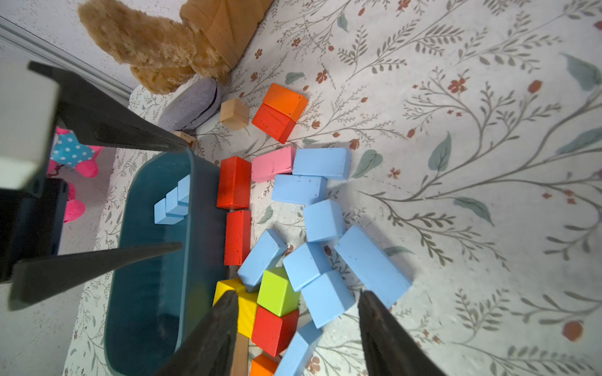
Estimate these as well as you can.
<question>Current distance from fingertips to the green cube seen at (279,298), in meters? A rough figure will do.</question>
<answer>0.11 m from the fingertips.</answer>
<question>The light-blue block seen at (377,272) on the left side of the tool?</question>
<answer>No</answer>
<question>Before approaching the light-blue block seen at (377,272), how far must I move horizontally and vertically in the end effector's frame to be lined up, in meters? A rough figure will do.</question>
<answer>Shift 0.06 m right and 0.05 m down.</answer>
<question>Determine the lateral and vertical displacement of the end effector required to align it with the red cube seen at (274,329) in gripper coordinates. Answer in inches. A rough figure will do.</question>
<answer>Go 1 in left and 4 in down.</answer>
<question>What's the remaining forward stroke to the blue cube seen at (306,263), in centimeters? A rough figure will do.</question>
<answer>About 8 cm, forward only.</answer>
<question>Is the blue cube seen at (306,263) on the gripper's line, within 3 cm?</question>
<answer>No</answer>
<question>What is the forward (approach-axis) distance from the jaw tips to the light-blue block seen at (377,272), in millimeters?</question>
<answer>The light-blue block seen at (377,272): 60 mm.</answer>
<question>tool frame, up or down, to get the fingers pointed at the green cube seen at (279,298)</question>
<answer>It's down in the gripper's frame.</answer>
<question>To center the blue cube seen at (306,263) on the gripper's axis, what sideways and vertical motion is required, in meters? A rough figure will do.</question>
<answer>It's 0.01 m right and 0.05 m down.</answer>
